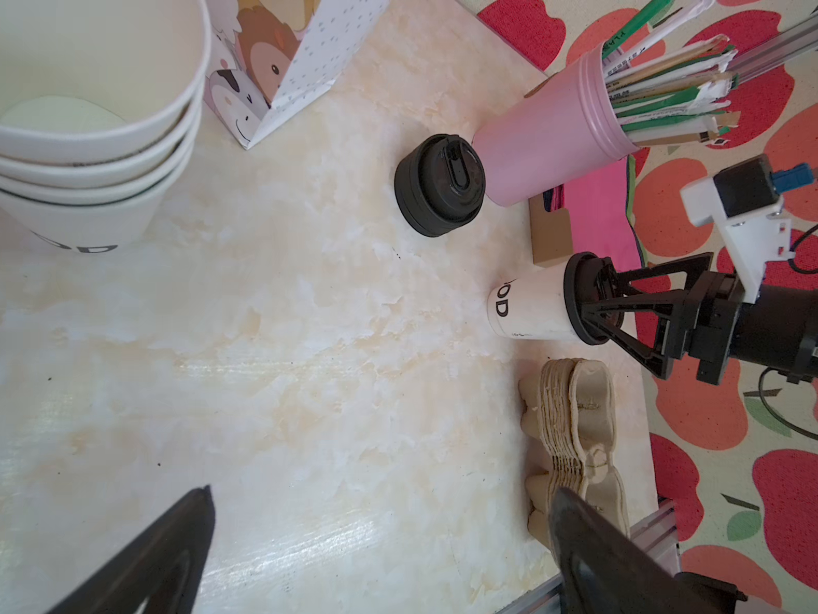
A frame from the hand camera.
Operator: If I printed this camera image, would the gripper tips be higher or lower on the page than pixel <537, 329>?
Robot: lower
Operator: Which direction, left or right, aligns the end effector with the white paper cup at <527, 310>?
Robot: right
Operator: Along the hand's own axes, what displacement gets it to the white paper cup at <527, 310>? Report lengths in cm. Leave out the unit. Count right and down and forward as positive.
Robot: 15.8, 8.5, 26.8
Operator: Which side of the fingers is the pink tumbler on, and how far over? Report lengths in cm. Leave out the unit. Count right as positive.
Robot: 18.6
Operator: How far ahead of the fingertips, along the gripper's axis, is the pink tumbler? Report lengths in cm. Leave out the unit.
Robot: 33.6
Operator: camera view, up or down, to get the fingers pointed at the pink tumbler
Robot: up
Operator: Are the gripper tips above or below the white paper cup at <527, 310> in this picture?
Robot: below
